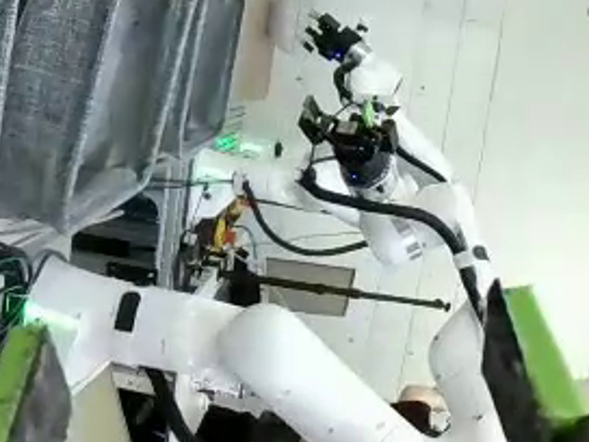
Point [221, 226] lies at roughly 2.398 meters from the camera.
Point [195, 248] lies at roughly 2.266 meters from the camera.
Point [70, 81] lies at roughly 0.477 meters from the camera.
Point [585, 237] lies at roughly 3.768 meters from the camera.
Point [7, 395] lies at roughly 0.115 meters from the camera.
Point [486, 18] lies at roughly 3.590 meters from the camera.
